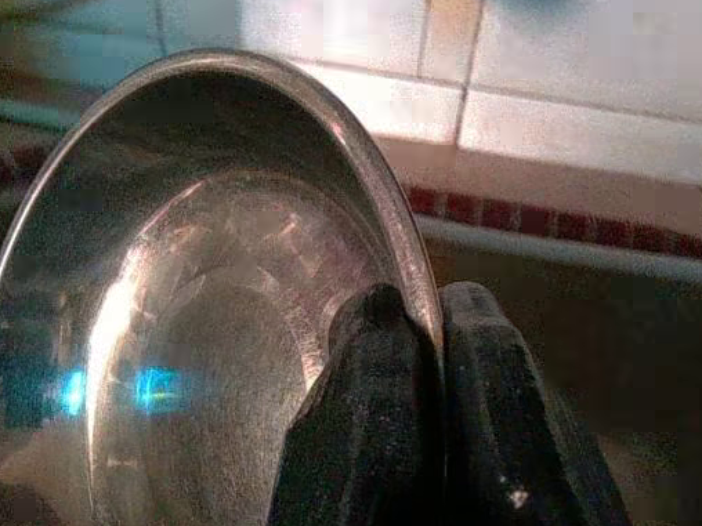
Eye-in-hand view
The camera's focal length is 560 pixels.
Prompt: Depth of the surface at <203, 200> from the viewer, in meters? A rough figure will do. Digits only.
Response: 0.16

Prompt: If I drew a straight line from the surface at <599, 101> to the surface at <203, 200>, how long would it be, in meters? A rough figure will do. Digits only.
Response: 0.26

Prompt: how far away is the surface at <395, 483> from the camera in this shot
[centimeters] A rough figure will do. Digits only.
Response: 6

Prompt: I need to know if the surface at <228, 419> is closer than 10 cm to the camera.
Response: no

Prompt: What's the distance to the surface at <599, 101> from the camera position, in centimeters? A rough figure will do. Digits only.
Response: 32

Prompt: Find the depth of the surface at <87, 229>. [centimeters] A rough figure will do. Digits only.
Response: 17

